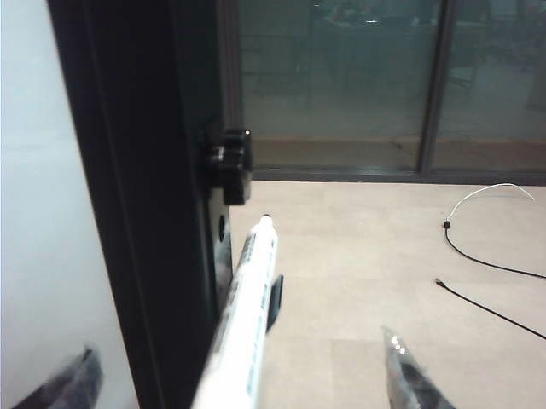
wrist cam: the black knob at pixel (x=229, y=163) above or below the jaws' center line, how far -> 0.035 meters up
What depth would a depth sensor at the camera report for the pen at pixel (x=243, y=319)? -> 0.120 meters
Find the distance between the black knob at pixel (x=229, y=163) and the camera. -> 0.107 meters
how much further forward from the gripper tips to the small dark holder at pixel (x=273, y=300) -> 0.037 meters
How much do the fingers need to go left or right to get in line with the black knob at pixel (x=229, y=163)? -> 0.005 meters to the left
